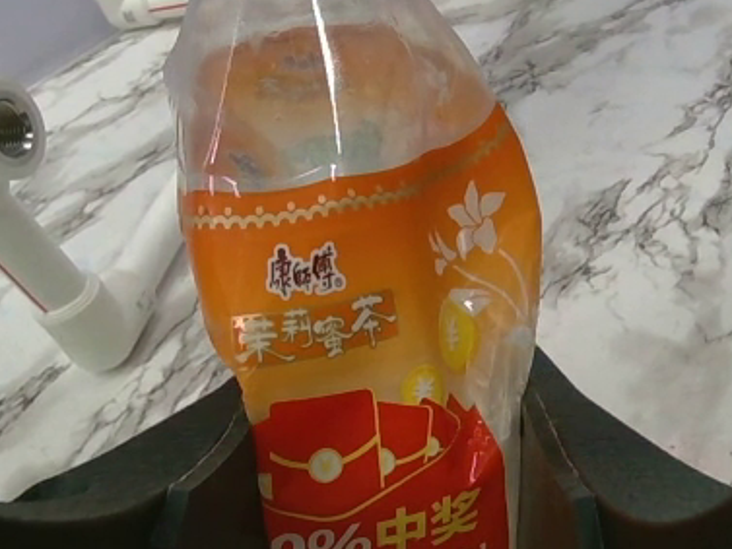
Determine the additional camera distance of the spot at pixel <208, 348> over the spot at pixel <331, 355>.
It's 29.3cm farther away.
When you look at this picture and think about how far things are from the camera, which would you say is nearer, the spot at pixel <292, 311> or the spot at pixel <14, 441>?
The spot at pixel <292, 311>, I think.
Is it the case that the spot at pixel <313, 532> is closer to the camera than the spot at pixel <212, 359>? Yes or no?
Yes.
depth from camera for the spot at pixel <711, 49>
It's roughly 44.3cm from the lens.
